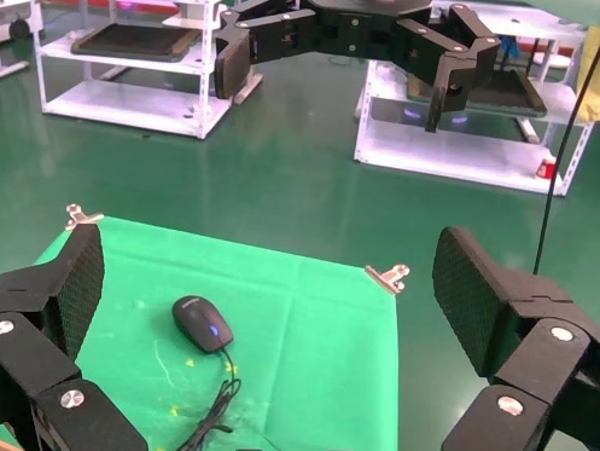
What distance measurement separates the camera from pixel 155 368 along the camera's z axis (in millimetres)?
678

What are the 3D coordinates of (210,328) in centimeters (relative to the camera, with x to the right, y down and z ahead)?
(-12.2, 13.8, 70.2)

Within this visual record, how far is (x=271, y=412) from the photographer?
65.2 centimetres

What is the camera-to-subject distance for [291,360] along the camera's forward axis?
71.9cm

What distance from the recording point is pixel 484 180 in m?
2.60

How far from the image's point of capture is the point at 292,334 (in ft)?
2.49

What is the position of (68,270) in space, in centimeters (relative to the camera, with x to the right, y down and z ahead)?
(-5.7, 1.1, 12.4)

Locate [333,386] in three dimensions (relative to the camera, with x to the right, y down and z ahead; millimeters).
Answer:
(41, 208, 698)

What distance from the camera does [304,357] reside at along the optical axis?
28.63 inches

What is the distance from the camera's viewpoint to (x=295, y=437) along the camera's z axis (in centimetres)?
63.2

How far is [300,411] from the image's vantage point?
2.165ft

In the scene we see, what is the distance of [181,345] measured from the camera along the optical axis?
715 millimetres
